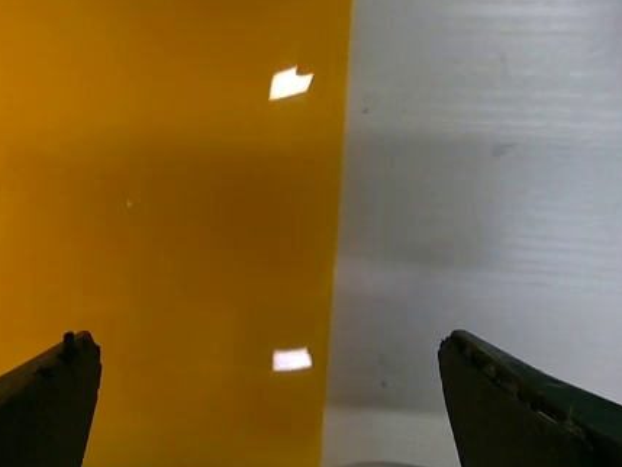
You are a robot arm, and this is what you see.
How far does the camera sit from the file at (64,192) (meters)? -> 0.179
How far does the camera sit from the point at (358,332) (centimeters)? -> 18.9
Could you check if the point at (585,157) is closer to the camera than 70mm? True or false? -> false
